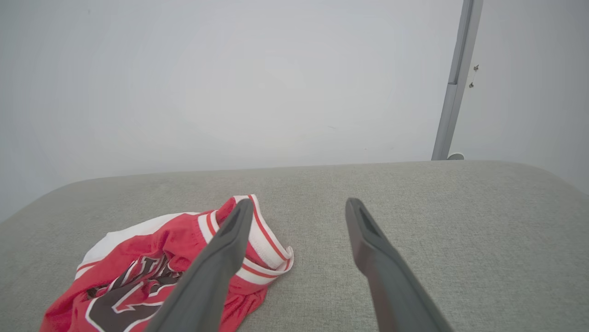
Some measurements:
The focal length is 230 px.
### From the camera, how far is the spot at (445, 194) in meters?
0.325 metres

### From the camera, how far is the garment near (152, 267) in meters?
0.197 metres

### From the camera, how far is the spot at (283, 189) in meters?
0.378 metres

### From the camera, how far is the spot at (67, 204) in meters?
0.451 metres

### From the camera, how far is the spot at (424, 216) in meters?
0.291 metres

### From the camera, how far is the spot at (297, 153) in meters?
0.620 metres

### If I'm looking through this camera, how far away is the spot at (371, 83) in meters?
0.519 metres

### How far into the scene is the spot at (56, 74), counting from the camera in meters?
0.577 metres

